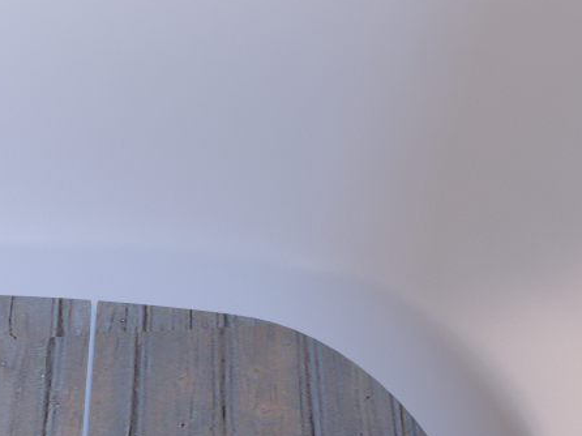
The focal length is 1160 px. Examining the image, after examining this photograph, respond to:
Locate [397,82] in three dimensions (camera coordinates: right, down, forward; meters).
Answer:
(0.10, -0.13, 1.10)

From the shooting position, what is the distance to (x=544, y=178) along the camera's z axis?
3.49ft

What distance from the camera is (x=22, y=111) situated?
1.19m

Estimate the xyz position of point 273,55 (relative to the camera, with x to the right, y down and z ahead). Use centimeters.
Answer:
(-2, -16, 111)

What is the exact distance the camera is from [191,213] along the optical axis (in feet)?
4.05

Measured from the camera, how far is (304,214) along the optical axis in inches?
47.7

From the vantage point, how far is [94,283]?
126 cm

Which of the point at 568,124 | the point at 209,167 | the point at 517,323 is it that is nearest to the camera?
the point at 568,124

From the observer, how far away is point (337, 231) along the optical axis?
1.21 m

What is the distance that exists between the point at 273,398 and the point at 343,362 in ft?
0.27

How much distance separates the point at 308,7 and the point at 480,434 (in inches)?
17.4

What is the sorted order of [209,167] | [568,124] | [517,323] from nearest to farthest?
[568,124] → [517,323] → [209,167]

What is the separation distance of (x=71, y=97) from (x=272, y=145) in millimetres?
211

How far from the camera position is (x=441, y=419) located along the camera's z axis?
45.5 inches

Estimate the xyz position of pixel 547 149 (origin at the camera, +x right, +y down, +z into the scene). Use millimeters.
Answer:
(231, -62, 1050)

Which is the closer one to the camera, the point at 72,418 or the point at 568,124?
the point at 568,124

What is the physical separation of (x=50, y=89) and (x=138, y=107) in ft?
0.30

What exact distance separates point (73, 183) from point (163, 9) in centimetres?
24

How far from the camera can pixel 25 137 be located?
47.5 inches

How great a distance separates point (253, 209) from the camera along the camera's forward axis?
1.22 meters

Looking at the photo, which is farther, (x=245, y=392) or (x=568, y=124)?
(x=245, y=392)

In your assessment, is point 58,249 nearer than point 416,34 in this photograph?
No

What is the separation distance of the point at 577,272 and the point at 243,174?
1.15ft
